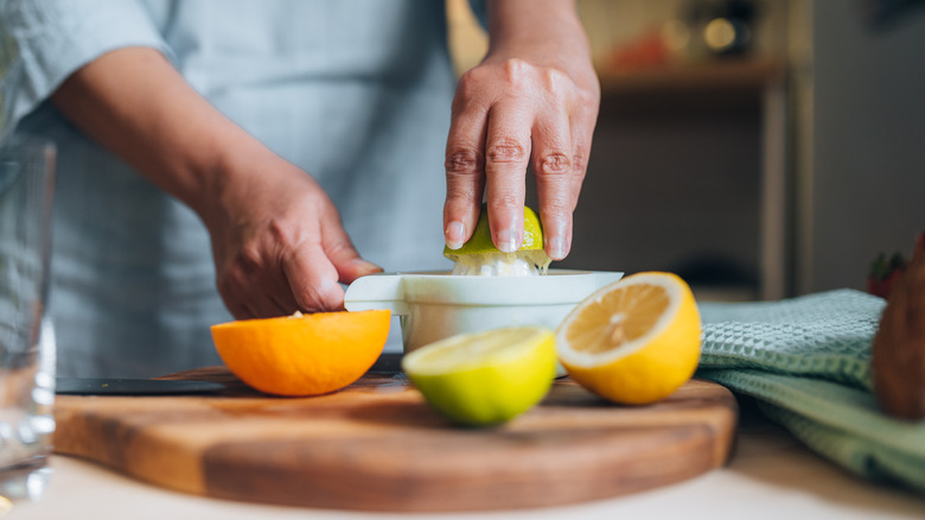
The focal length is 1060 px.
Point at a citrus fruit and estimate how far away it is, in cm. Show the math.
Position in the image: (304, 350)
Edge pixels: (221, 355), (384, 343)
Span in pixels = √((384 − 221)² + (355 − 343)²) = 163 px
Real span ≈ 7.0 cm
Distance = focal length × real span / span in pixels = 1060 × 7.0 / 163 = 45.5 cm
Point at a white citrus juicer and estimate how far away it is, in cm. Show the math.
Position in the image: (472, 300)
Edge pixels: (346, 308), (622, 274)
Span in pixels = √((622 − 346)² + (308 − 274)²) = 278 px
Real span ≈ 13.0 cm
Distance = focal length × real span / span in pixels = 1060 × 13.0 / 278 = 49.6 cm
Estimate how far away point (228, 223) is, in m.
0.63
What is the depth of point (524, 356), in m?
0.39
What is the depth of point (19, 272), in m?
0.38
